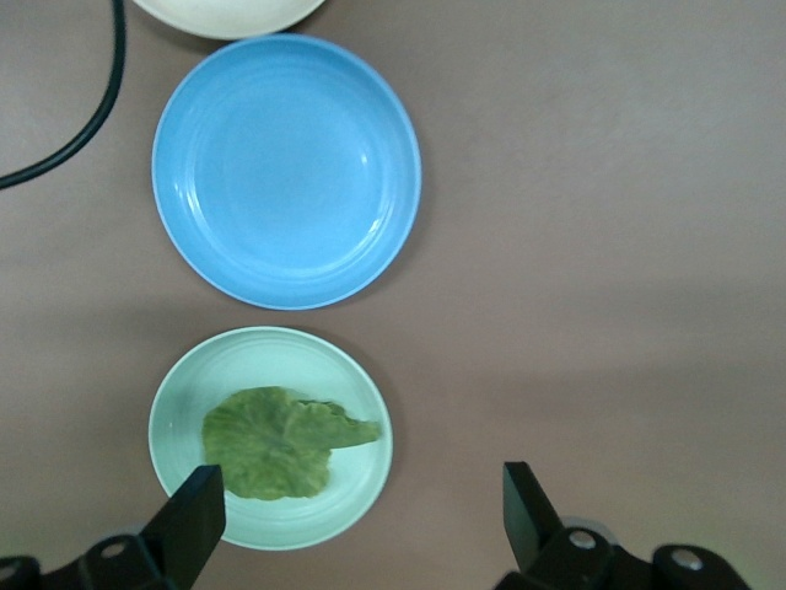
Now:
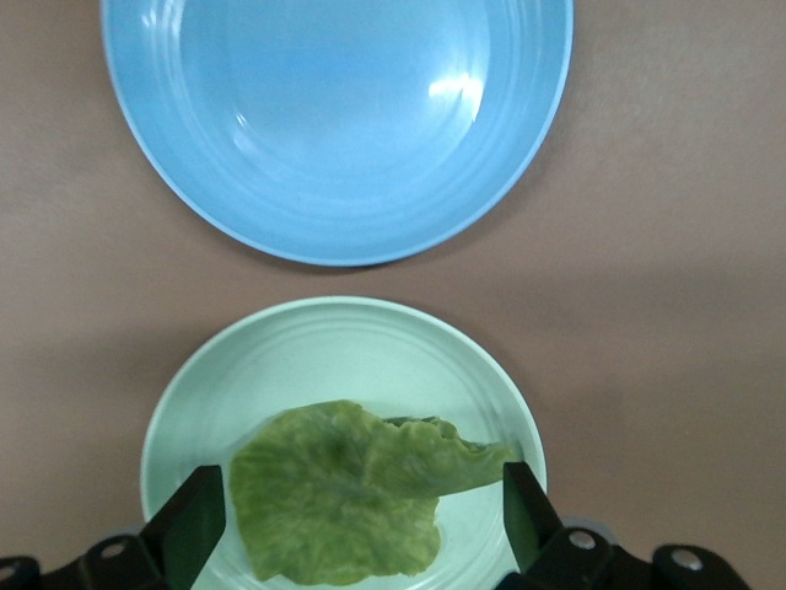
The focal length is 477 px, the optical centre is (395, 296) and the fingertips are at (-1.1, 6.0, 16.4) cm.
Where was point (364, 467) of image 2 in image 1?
[284, 428]
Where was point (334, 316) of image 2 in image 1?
[273, 336]
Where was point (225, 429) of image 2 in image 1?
[202, 397]
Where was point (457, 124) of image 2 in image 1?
[359, 233]
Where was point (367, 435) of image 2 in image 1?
[288, 409]
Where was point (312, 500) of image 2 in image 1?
[252, 446]
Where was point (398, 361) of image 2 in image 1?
[311, 366]
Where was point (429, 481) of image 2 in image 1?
[323, 439]
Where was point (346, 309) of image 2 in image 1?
[280, 333]
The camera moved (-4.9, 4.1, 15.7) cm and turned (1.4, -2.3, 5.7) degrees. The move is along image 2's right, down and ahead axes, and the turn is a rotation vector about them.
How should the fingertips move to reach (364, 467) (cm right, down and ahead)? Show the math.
Same point in image 1: (284, 428)
Lens distortion: small
Without the rotation = (284, 428) rotated by (-1.4, 2.3, -5.7) degrees = (317, 449)
Shift in x = 317 - 364 = -47 px
Pixels from centre = 317 - 395 = -78 px
Depth = (focal length * move right - pixels from centre * move ahead) / shift = (477 * (-4.9) - (-78) * 15.7) / (-47) = (-2337.3 - (-1224.6)) / (-47) = -1112.7 / (-47) = 23.7 cm
Right of the camera = (x - centre x) * depth / focal length = (364 - 395) * 23.7 / 477 = -1.5 cm
Down from the camera = (y - centre y) * depth / focal length = (467 - 296) * 23.7 / 477 = 8.5 cm
From the fingertips = (right, down, depth) - fingertips = (-1.5, 8.5, 23.7) - (-1.1, 6.0, 16.4) = (-0.4, 2.5, 7.3) cm
Between the fingers? no
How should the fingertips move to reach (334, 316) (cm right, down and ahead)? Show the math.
Same point in image 1: (273, 336)
Lens distortion: small
Without the rotation = (273, 336) rotated by (-1.4, 2.3, -5.7) degrees = (298, 358)
Shift in y = 358 - 316 = 42 px
Pixels from centre = 358 - 296 = 62 px
Depth = (focal length * move down - pixels from centre * move ahead) / shift = (477 * 4.1 - 62 * 15.7) / 42 = (1955.7 - 973.4) / 42 = 982.3 / 42 = 23.4 cm
Right of the camera = (x - centre x) * depth / focal length = (334 - 395) * 23.4 / 477 = -3.0 cm
Down from the camera = (y - centre y) * depth / focal length = (316 - 296) * 23.4 / 477 = 1.0 cm
From the fingertips = (right, down, depth) - fingertips = (-3.0, 1.0, 23.4) - (-1.1, 6.0, 16.4) = (-1.9, -5.0, 7.0) cm
Between the fingers? no
